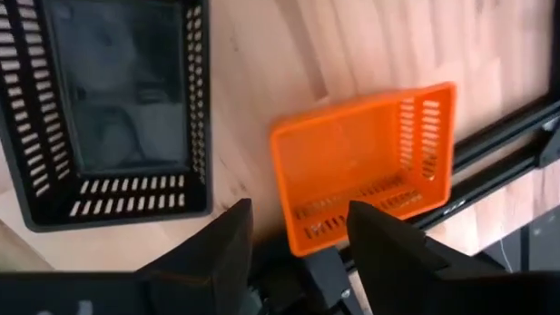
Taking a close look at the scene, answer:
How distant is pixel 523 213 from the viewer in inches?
15.67

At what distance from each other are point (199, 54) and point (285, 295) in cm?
19.3

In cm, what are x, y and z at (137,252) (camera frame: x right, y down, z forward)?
(-12.8, 8.5, 26.0)

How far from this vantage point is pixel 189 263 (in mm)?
60

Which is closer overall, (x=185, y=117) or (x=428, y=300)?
(x=428, y=300)

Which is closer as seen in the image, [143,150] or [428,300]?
[428,300]

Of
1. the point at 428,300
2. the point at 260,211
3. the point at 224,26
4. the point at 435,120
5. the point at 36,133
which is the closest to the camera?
the point at 428,300

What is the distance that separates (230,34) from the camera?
0.723 feet

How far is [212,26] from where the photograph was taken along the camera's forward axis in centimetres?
21.5

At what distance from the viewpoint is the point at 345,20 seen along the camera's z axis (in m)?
0.242

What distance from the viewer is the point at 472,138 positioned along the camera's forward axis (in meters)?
0.324

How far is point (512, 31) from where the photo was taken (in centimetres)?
29.4

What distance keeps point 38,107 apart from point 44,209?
0.064m

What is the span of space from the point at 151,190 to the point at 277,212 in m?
0.120

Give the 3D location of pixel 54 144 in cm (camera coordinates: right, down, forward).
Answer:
(-15.1, -0.8, 19.3)

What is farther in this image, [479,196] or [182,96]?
[479,196]

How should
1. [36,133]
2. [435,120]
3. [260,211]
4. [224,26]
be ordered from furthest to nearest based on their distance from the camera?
[260,211] > [435,120] > [224,26] > [36,133]

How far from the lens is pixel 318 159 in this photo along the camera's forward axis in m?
0.279

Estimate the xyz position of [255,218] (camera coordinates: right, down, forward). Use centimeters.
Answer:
(-2.4, 5.9, 28.3)

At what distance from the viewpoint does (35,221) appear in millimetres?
176

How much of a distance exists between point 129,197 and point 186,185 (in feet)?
0.134

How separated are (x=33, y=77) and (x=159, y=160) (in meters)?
0.095
